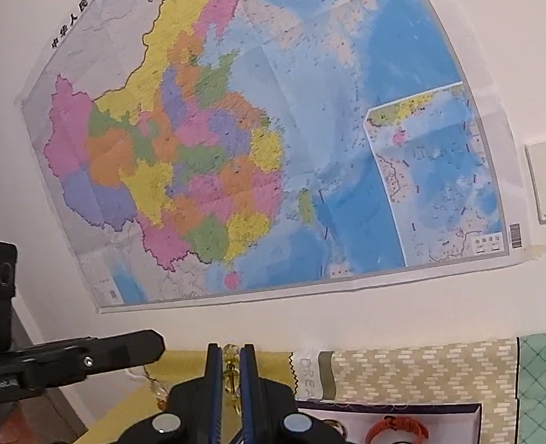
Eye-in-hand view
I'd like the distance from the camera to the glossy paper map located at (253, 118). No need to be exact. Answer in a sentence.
The glossy paper map located at (253, 118) has a depth from the camera of 44 cm.
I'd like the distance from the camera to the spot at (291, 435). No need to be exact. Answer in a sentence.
The spot at (291, 435) has a depth from the camera of 7 cm.
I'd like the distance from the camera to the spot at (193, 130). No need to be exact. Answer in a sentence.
The spot at (193, 130) has a depth from the camera of 50 cm.
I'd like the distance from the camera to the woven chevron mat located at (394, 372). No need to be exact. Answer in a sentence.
The woven chevron mat located at (394, 372) has a depth from the camera of 43 cm.
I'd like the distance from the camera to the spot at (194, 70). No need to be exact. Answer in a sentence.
The spot at (194, 70) has a depth from the camera of 46 cm.
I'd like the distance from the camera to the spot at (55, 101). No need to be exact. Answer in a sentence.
The spot at (55, 101) has a depth from the camera of 65 cm.
